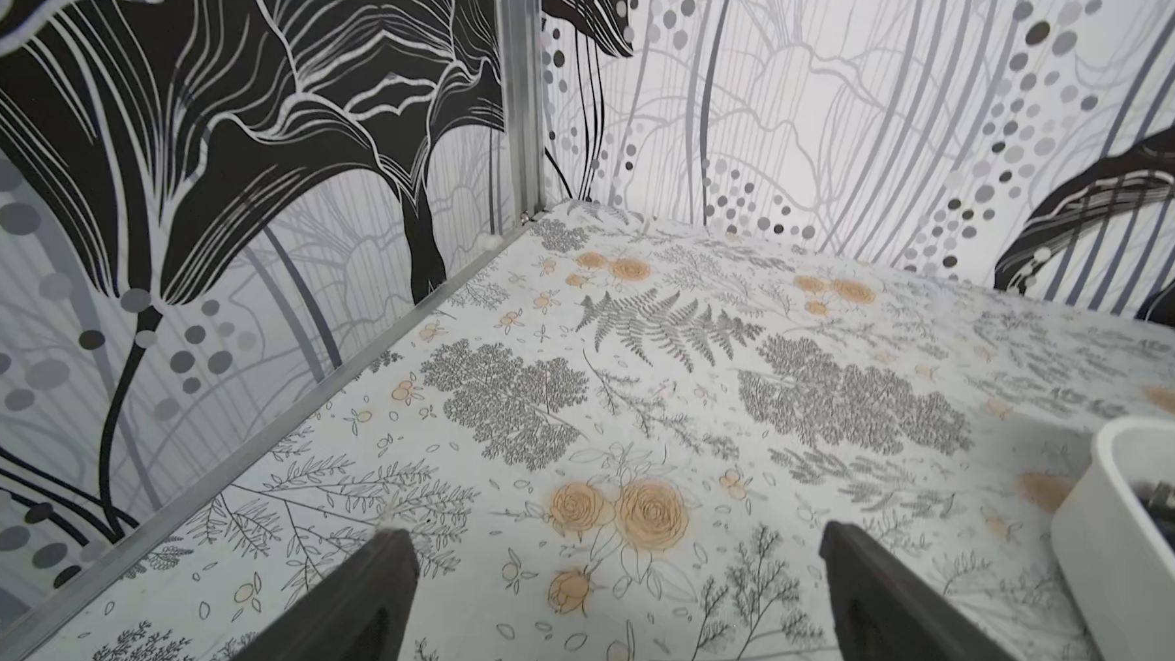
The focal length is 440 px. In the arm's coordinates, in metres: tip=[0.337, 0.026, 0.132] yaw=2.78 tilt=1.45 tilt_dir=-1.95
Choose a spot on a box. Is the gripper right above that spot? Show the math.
Box: pixel (1125, 541)
Where the gripper would land: below the picture
Gap right in the picture ≈ 0.210 m
Gap up in the picture ≈ 0.042 m
Picture right, in the arm's axes = (cos(yaw), sin(yaw)) = (cos(2.78), sin(2.78)) = (-0.935, 0.354)
Picture up, in the arm's axes = (-sin(yaw), cos(yaw)) = (-0.354, -0.935)
Move = gap right × picture right + gap up × picture up = 0.210 × (-0.935, 0.354) + 0.042 × (-0.354, -0.935) = (-0.211, 0.035) m
Goal = tip + move = (0.337, 0.026) + (-0.211, 0.035) = (0.126, 0.061) m
Length of the move = √((-0.211)² + 0.035²) = 0.214 m
Lined up (within 0.02 m)? 0.214 ≥ 0.02, so no
